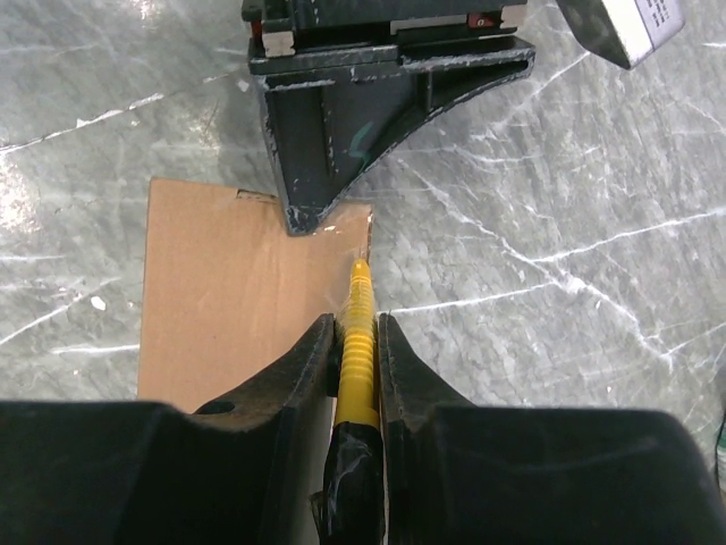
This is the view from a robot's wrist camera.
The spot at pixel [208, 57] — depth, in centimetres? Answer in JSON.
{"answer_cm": 24.3}

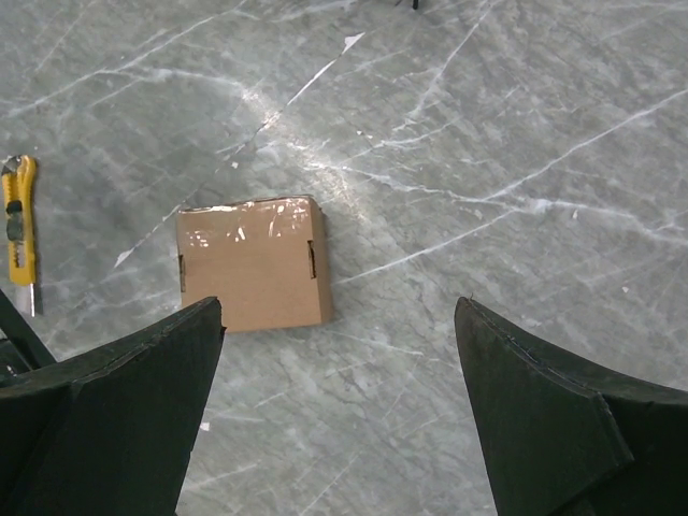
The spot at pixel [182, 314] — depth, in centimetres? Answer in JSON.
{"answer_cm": 12.4}

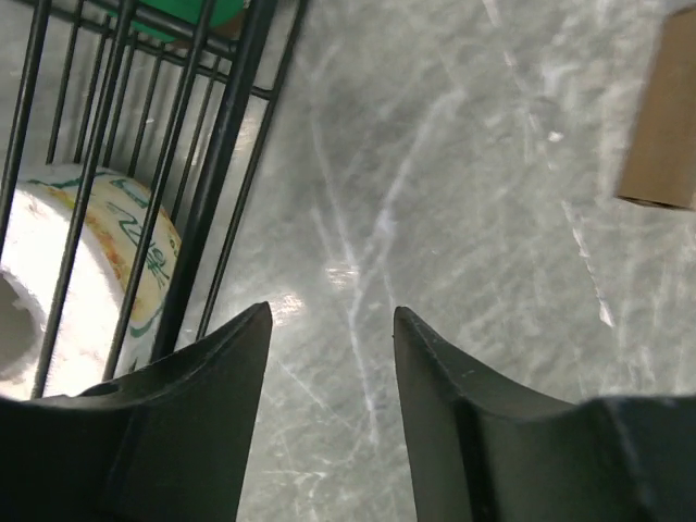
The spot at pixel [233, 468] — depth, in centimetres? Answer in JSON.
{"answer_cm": 10.4}

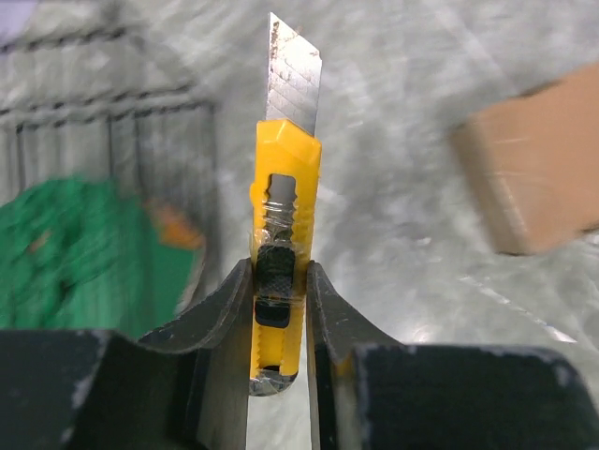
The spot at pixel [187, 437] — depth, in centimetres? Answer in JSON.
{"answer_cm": 6.5}

